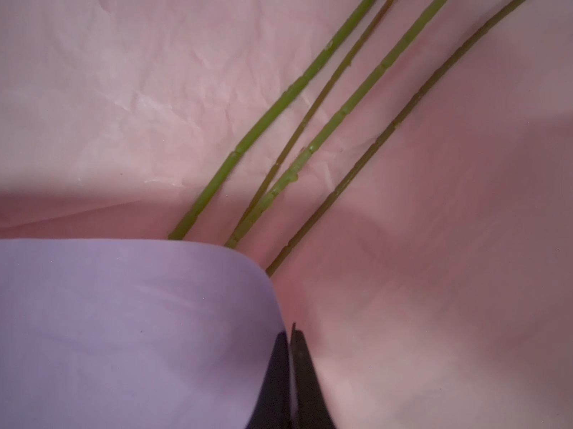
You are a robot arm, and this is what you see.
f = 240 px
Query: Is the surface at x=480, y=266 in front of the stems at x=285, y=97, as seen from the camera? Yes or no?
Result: no
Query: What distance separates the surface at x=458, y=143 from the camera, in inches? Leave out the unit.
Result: 5.6
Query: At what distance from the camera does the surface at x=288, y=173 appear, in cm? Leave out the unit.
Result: 12.8
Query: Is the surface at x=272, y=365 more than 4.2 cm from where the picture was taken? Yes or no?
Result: yes
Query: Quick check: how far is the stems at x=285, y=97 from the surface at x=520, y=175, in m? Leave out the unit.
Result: 0.158
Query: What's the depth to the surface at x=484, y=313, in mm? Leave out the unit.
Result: 161
